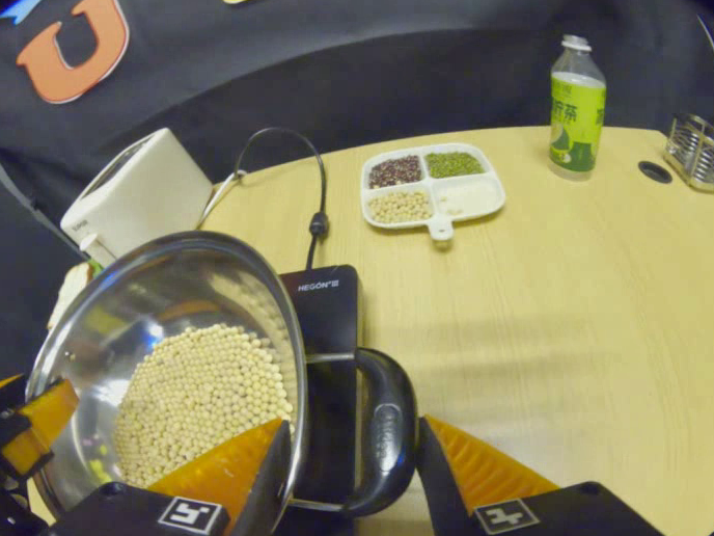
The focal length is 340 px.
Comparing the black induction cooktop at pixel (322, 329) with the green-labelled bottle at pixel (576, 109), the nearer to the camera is the black induction cooktop.
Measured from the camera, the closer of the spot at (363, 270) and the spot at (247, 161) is the spot at (363, 270).
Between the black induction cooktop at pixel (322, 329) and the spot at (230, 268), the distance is 8 cm.
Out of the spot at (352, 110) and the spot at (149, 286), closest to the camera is the spot at (149, 286).
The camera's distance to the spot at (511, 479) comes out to 8 cm.
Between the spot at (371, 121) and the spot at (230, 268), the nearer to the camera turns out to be the spot at (230, 268).
